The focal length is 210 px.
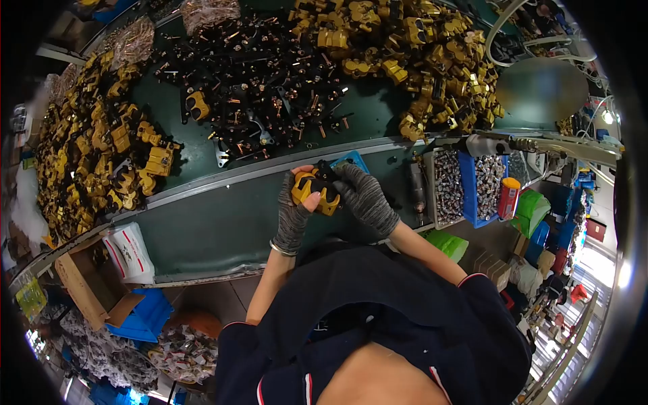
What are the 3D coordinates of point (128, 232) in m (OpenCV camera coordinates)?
(-0.637, 0.091, 0.488)

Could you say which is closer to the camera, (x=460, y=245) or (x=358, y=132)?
(x=358, y=132)

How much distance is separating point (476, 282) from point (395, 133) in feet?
1.489

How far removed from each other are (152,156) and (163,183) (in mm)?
102

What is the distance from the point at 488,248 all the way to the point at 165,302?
2571mm

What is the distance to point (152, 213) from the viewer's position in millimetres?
498

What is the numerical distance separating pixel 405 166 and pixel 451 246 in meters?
0.499

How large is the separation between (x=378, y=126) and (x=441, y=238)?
0.618 metres

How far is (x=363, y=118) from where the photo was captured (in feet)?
1.732

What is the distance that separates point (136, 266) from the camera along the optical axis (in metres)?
0.508

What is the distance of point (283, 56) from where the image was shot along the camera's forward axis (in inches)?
16.68

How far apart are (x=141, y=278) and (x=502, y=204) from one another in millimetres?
1233

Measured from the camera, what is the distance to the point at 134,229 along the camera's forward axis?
1.614ft

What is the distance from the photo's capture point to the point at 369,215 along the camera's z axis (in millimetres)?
332

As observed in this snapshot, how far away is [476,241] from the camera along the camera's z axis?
1.537 m

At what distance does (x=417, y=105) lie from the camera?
0.489m

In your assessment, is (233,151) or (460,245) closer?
(233,151)

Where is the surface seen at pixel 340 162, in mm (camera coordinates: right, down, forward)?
(66, -110, 525)

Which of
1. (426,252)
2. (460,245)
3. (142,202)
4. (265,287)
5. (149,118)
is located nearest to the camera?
(426,252)

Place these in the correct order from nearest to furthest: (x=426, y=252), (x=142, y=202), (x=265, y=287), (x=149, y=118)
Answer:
(x=426, y=252)
(x=265, y=287)
(x=149, y=118)
(x=142, y=202)

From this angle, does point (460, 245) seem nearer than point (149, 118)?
No

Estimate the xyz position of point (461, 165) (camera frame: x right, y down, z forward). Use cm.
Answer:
(42.2, -11.5, 48.3)

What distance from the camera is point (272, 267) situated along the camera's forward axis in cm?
35.6
